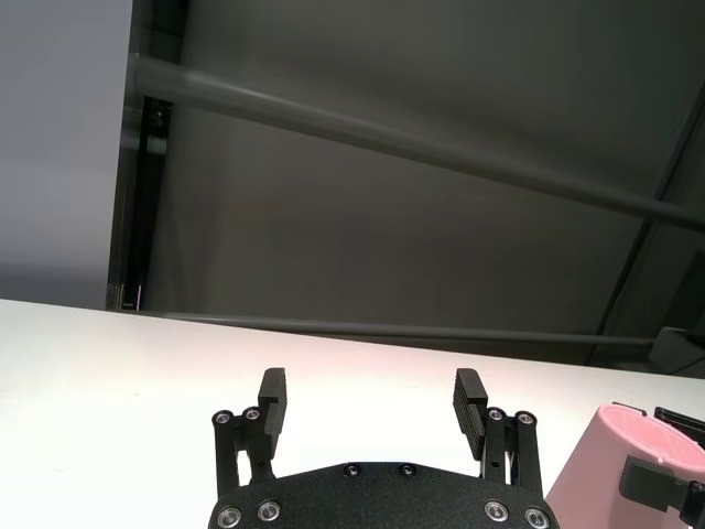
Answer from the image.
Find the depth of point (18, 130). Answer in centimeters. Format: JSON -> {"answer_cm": 38.2}
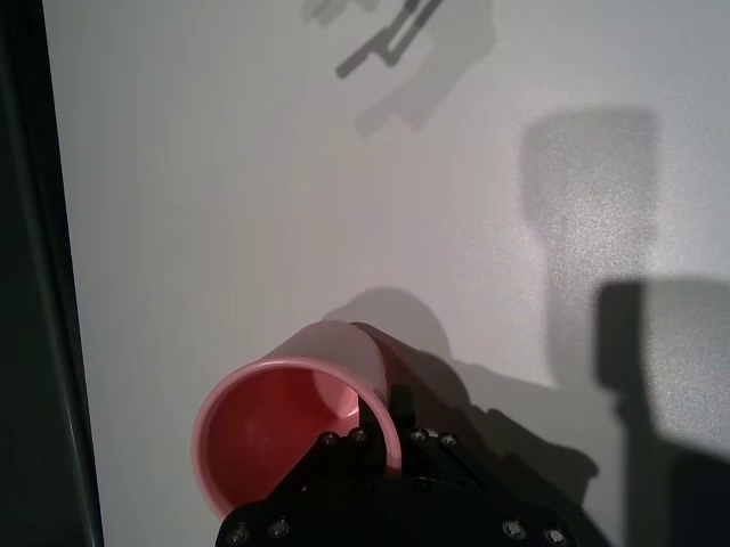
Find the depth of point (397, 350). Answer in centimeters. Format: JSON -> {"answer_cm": 22.1}
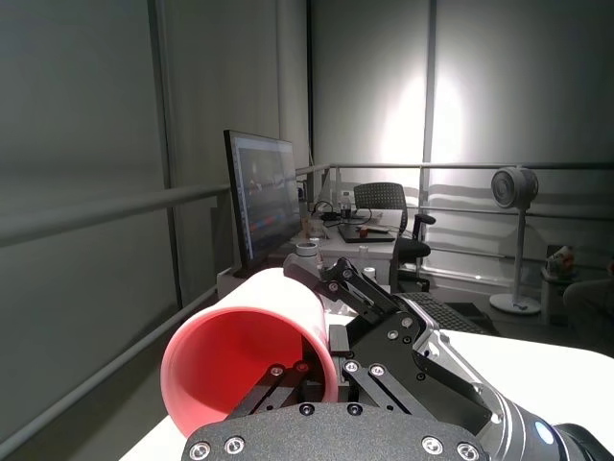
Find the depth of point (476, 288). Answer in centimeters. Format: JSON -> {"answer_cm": 304.2}
